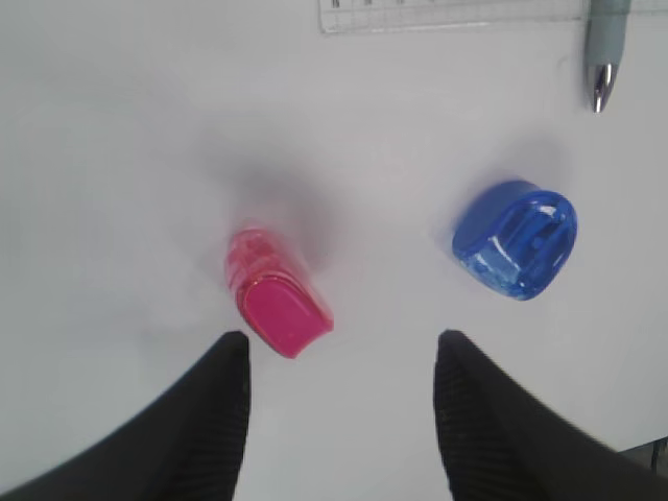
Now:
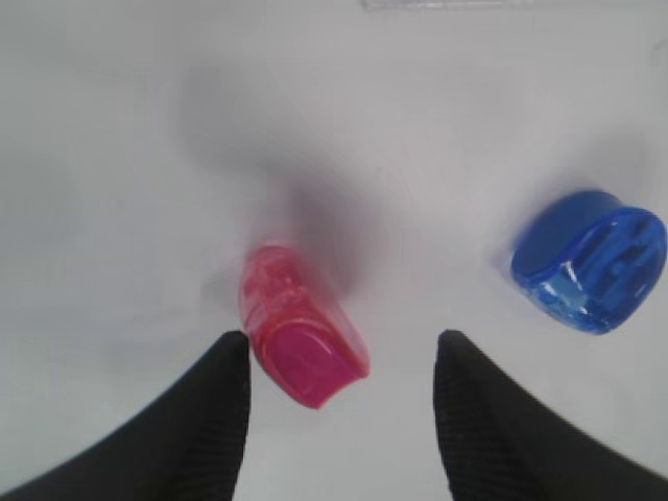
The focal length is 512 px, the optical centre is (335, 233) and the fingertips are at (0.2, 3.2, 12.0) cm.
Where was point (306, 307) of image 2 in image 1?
[279, 269]
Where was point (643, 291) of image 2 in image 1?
[560, 261]
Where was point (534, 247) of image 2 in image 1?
[469, 227]
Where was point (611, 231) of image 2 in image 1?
[528, 210]
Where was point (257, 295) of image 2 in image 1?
[238, 263]
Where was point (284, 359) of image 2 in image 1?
[262, 311]
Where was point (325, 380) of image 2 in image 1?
[298, 332]
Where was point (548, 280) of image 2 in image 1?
[479, 252]
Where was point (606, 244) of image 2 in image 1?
[526, 222]
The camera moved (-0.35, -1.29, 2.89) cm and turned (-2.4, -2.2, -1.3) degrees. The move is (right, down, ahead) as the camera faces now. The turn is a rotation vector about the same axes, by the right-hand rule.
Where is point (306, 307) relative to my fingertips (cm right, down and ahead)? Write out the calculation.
Same point in image 1: (279, 269)
Lens distortion: small
Corrected for the turn = (279, 269) rotated by (2.4, 2.2, 1.3) degrees = (298, 246)
Parallax in y = 246 - 307 = -61 px
Pixels from centre = 246 - 233 = 13 px
Depth = (focal length · move down - pixels from centre · move ahead) / parallax = (512 · (-1.29) - 13 · 2.89) / (-61) = (-660.48 - 37.57) / (-61) = -698.05 / (-61) = 11.4 cm
Right of the camera = (x - centre x) · depth / focal length = (306 - 335) · 11.4 / 512 = -0.6 cm
Down from the camera = (y - centre y) · depth / focal length = (307 - 233) · 11.4 / 512 = 1.6 cm
Offset = (right, down, depth) - fingertips = (-0.6, 1.6, 11.4) - (0.2, 3.2, 12.0) = (-0.8, -1.6, -0.6) cm
If I closed now, would that point be between the fingertips? maybe
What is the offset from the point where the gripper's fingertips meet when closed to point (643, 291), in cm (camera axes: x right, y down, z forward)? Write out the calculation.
Same point in image 1: (560, 261)
Lens distortion: small
Corrected for the turn = (560, 261) rotated by (2.4, 2.2, 1.3) degrees = (583, 245)
Parallax in x = 583 - 643 = -60 px
Pixels from centre = 583 - 335 = 248 px
Depth = (focal length · move right - pixels from centre · move ahead) / parallax = (512 · (-0.35) - 248 · 2.89) / (-60) = (-179.2 - 716.72) / (-60) = -895.92 / (-60) = 14.9 cm
Right of the camera ≈ 8.8 cm
Down from the camera ≈ 1.7 cm
Offset = (right, down, depth) - fingertips = (8.8, 1.7, 14.9) - (0.2, 3.2, 12.0) = (8.6, -1.5, 2.9) cm
If I closed now, would that point be between the fingertips? no
